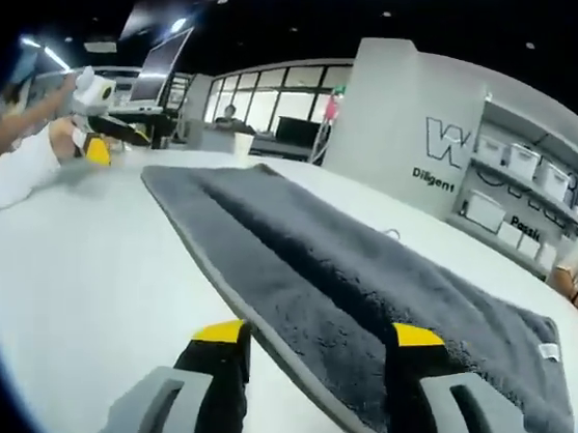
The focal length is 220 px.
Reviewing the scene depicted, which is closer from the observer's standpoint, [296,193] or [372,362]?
[372,362]

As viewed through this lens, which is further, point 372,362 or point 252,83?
point 252,83

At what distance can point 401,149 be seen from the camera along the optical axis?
2.251 m

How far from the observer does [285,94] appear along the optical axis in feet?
13.882

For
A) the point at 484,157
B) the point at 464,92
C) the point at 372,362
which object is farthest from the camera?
the point at 464,92

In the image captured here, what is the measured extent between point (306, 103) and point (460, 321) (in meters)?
4.379

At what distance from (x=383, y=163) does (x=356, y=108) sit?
797mm

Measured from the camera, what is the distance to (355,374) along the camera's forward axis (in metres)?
0.101

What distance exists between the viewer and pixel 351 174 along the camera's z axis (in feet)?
8.826

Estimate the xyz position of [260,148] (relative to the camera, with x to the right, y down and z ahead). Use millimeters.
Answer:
(-325, -767, 2400)

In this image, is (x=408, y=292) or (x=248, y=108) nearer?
(x=408, y=292)

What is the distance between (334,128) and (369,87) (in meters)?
0.744

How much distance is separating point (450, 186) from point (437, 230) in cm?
193.0

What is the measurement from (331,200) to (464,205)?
190.9cm

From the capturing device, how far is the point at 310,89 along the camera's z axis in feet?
12.296

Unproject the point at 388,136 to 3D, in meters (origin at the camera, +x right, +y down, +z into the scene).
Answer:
(1.165, -0.979, 2.314)

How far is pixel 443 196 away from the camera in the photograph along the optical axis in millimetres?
1963

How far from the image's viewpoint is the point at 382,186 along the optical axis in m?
2.474

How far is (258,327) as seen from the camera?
0.126 meters

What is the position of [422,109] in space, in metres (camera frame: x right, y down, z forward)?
(1.510, -1.280, 1.987)

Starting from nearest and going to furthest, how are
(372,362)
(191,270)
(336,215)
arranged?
(372,362) → (191,270) → (336,215)

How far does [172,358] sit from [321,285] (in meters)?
0.128

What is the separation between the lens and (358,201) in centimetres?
57.4
